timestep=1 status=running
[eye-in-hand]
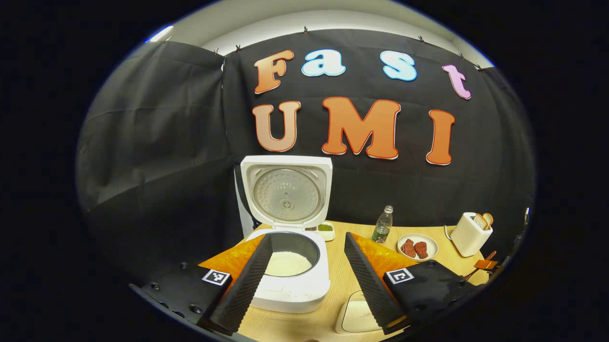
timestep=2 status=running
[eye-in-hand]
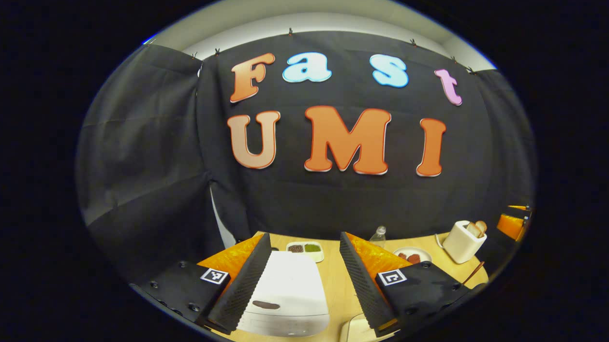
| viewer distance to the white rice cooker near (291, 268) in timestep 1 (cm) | 39.8 |
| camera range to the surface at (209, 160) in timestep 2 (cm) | 88.1 |
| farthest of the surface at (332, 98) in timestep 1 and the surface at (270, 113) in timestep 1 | surface at (270, 113) in timestep 1 |
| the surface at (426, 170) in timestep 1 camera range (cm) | 53.7 |
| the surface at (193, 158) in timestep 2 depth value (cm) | 78.0 |
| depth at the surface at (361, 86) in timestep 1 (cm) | 59.8 |
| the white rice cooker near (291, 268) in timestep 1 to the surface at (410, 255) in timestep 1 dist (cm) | 46.1 |
